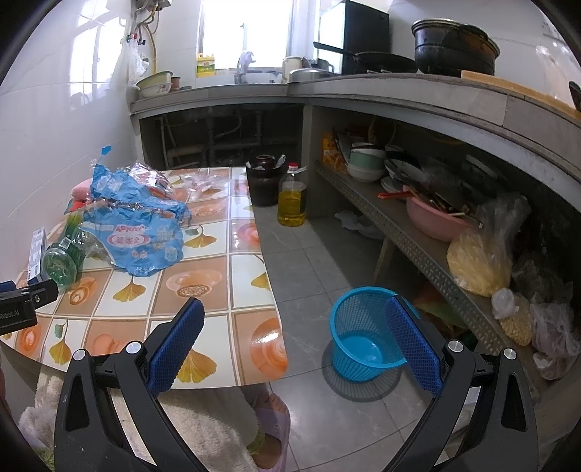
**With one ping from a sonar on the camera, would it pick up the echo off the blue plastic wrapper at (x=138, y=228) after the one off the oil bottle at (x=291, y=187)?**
No.

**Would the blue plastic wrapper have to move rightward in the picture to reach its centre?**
Yes.

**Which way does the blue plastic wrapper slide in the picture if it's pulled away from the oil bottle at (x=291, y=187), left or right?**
Left.

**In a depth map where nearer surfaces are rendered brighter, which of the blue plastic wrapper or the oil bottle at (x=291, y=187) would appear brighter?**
The blue plastic wrapper.

